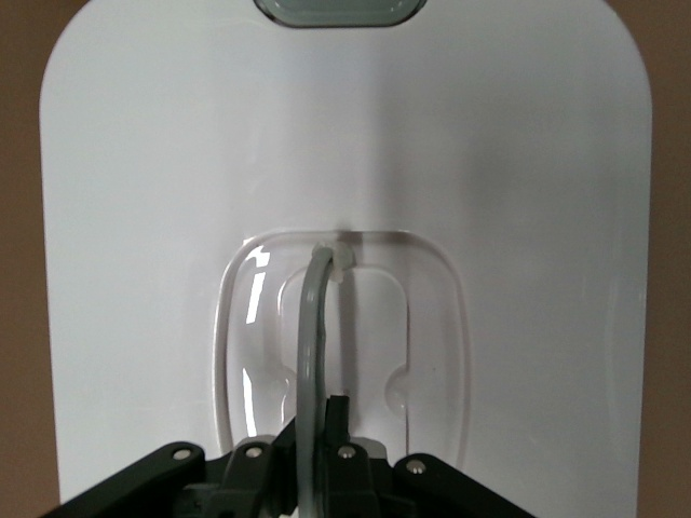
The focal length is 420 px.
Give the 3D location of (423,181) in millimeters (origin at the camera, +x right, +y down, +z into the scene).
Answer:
(30, -32, 165)

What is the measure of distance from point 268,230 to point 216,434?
90mm

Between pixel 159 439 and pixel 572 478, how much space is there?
0.584 ft

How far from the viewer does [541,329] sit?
17.0 cm

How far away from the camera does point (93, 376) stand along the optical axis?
17.8cm

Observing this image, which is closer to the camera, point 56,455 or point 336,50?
point 336,50

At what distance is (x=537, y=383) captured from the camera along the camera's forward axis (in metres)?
0.172

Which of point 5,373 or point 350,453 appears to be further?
point 5,373

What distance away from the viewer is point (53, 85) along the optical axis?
0.166 metres

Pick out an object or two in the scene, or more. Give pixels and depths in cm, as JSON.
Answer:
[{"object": "raised handle", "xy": [311, 324], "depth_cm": 14.9}]

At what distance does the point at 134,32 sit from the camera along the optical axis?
16.3 centimetres

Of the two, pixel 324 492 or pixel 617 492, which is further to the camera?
pixel 617 492

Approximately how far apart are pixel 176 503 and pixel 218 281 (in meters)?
0.089

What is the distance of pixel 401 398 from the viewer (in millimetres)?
175

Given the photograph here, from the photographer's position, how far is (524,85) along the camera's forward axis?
6.31 inches

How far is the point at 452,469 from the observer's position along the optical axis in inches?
4.30

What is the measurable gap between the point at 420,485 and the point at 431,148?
118mm

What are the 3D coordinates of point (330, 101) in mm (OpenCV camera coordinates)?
(-7, -63, 163)
